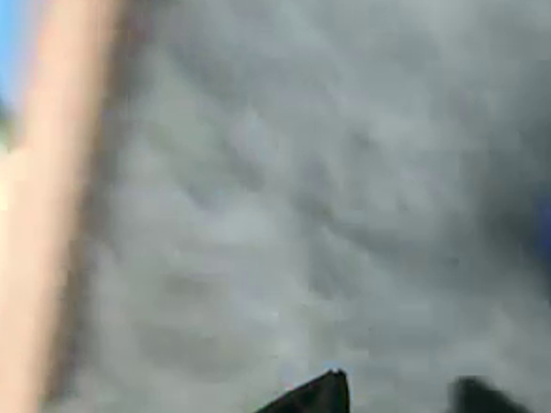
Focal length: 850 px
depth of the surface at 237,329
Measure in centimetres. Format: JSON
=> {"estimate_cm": 15.5}
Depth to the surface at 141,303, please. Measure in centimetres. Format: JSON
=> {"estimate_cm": 15.6}
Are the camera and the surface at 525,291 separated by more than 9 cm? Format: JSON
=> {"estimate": true}
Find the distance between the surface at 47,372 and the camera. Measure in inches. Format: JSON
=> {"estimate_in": 6.3}
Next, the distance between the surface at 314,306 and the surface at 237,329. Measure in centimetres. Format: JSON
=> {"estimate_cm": 1.5}
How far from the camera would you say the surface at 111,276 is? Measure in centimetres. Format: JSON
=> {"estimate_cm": 15.5}
